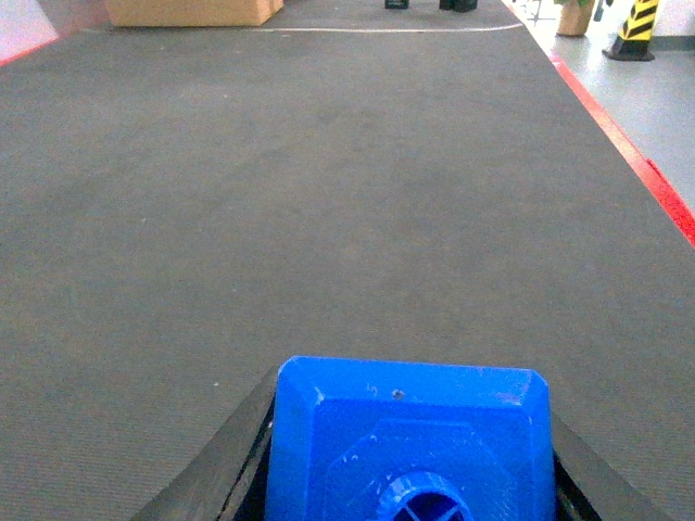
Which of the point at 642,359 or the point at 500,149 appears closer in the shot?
the point at 642,359

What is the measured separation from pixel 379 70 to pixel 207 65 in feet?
1.277

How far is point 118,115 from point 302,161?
39.1 cm

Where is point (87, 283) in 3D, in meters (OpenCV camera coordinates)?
(-0.267, 0.012, 0.434)

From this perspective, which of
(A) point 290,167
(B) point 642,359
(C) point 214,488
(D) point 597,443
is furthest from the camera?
(A) point 290,167

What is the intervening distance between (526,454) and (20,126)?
951 millimetres

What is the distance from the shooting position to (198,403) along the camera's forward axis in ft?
1.073

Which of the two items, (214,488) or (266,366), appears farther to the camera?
(266,366)

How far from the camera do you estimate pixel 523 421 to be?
0.068 m

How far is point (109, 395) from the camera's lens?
334 mm

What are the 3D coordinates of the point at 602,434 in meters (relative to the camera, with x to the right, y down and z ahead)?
(0.169, 0.113, 0.300)

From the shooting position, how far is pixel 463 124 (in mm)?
715

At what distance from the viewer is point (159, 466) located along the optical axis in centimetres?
29.1

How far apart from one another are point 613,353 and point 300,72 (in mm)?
827

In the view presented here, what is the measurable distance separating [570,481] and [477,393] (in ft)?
0.060

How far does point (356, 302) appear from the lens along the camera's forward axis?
0.404 m

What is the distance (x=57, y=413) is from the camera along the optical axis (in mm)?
323

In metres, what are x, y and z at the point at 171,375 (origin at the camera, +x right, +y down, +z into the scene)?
(-0.147, 0.082, 0.347)

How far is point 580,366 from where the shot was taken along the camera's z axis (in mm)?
344

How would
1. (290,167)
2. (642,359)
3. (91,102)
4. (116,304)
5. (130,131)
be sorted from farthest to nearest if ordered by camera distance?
(91,102) → (130,131) → (290,167) → (116,304) → (642,359)

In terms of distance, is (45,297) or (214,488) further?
(45,297)

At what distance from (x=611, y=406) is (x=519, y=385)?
302 millimetres

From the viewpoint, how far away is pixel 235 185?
22.70 inches
